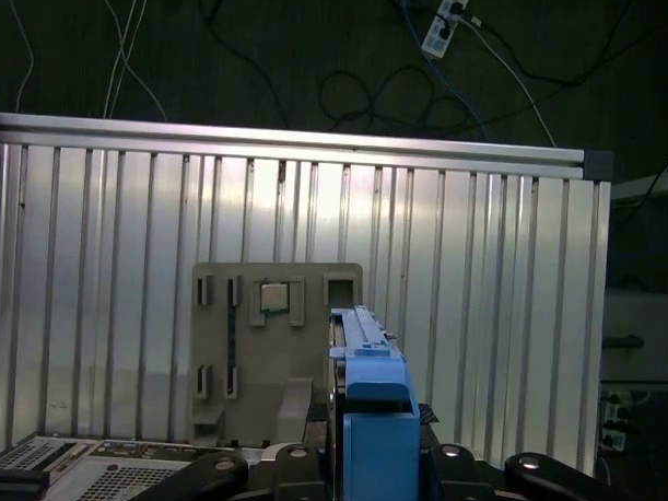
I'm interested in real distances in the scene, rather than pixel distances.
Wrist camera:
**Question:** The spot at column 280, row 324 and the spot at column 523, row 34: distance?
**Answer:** About 135.0 centimeters.

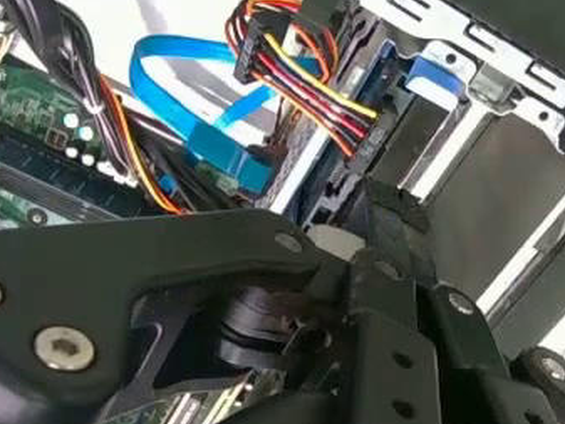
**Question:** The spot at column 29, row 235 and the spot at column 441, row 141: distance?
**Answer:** About 16.0 centimeters.

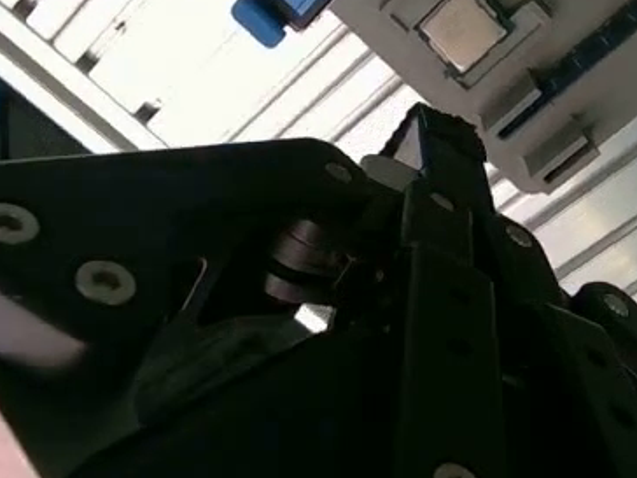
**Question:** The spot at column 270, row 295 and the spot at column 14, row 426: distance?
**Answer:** About 4.8 centimeters.

